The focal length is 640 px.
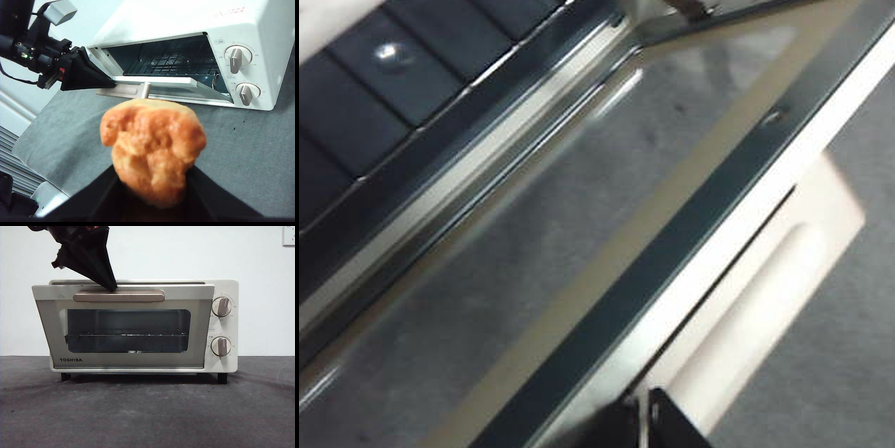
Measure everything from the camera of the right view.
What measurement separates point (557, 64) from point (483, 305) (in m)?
0.11

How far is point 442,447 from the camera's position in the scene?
12.9cm

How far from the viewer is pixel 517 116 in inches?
11.45

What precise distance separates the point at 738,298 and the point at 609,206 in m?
0.16

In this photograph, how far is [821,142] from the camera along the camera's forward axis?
0.13 metres

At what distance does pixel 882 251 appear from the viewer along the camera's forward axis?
13.10 inches

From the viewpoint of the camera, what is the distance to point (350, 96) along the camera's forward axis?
0.25m

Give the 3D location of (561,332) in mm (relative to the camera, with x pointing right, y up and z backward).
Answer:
(-7, -22, -131)

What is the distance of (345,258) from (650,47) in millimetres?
160

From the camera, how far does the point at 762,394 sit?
0.30 m

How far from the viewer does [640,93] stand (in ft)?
1.00

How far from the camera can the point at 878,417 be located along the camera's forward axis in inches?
12.10

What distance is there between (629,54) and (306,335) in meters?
0.18

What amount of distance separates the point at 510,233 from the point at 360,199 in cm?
6.5

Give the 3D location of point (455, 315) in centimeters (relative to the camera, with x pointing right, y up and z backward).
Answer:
(-6.2, -4.0, -28.4)

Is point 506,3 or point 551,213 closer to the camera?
point 506,3

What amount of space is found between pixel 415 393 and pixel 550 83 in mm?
147

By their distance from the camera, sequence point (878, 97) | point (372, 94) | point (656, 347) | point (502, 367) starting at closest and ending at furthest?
point (656, 347), point (502, 367), point (372, 94), point (878, 97)

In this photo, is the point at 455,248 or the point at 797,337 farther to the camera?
the point at 797,337

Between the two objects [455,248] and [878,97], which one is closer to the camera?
[455,248]

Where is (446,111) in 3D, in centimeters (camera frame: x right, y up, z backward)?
(-6.0, 4.5, -26.7)

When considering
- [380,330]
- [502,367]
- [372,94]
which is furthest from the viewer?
[380,330]

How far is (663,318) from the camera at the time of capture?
0.381 ft
